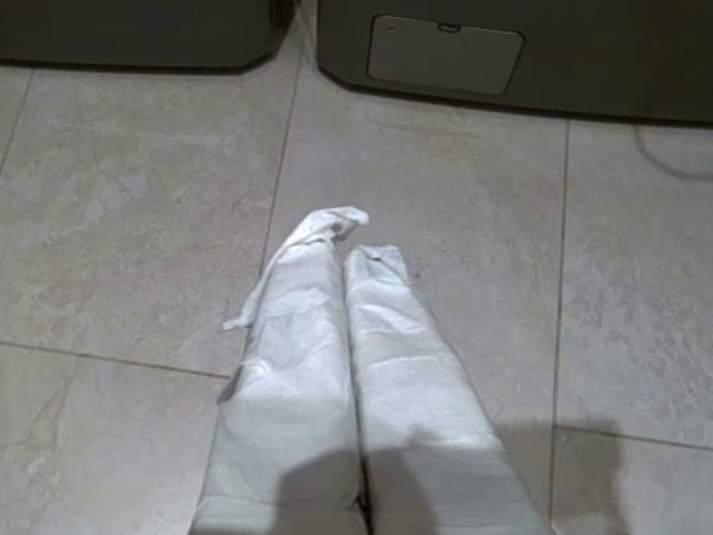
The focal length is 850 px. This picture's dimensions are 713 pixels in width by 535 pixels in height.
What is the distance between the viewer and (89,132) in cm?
104.9

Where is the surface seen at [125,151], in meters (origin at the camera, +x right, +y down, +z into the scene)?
(-0.293, -0.146, 1.040)

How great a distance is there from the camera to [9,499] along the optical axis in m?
0.851

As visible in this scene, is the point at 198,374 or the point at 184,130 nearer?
the point at 198,374

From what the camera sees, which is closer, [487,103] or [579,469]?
[579,469]

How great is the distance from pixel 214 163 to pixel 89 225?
172mm

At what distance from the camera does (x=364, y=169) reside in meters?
1.045

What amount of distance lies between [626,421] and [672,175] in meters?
0.318

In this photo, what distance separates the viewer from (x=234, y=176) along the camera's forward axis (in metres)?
1.032

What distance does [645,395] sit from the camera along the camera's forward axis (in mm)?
941

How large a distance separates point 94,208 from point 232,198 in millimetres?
169

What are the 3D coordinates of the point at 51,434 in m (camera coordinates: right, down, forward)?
(-0.337, 0.183, 0.883)

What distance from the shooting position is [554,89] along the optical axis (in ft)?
3.379

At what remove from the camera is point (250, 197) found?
1.020 m

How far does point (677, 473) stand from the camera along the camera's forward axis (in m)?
0.907

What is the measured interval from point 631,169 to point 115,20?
2.113 ft

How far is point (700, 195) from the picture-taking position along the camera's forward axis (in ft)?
3.447

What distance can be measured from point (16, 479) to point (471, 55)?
693 mm

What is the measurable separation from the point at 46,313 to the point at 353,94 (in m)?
0.470

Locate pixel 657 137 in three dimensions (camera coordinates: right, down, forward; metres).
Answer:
(0.362, -0.157, 1.083)

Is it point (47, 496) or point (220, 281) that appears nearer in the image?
point (47, 496)
